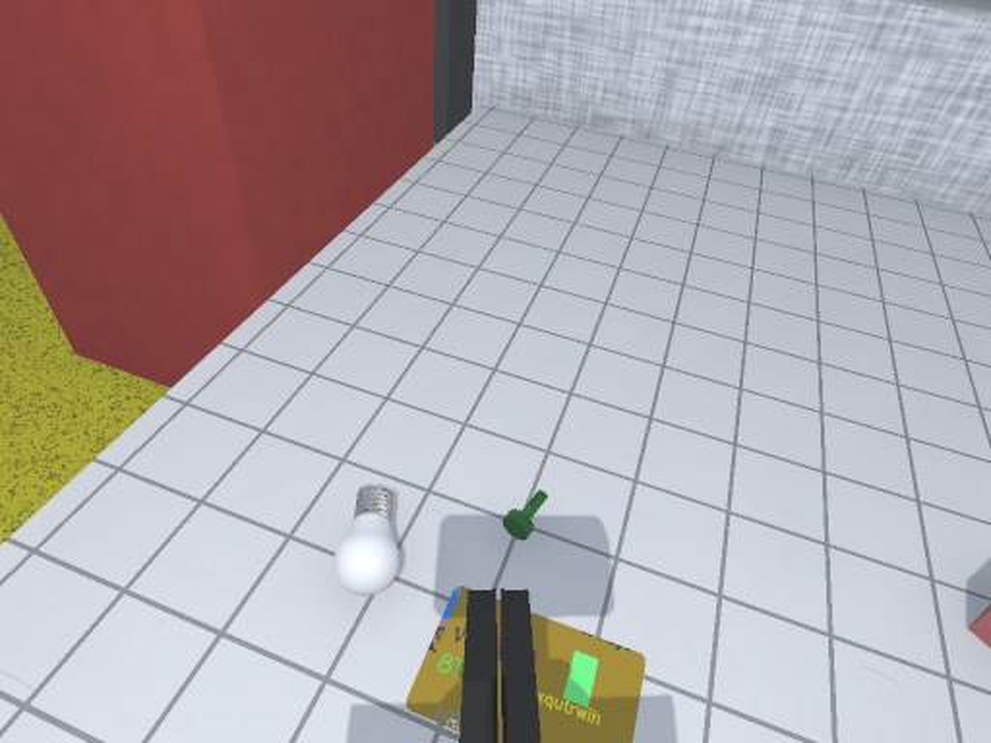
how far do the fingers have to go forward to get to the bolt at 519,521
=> ~12.7 centimeters
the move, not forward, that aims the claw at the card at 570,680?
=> 3.0 centimeters right / 9.5 centimeters down
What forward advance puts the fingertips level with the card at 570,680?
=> ~7.5 centimeters
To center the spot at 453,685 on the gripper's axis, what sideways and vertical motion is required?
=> 1.7 centimeters left / 9.3 centimeters down
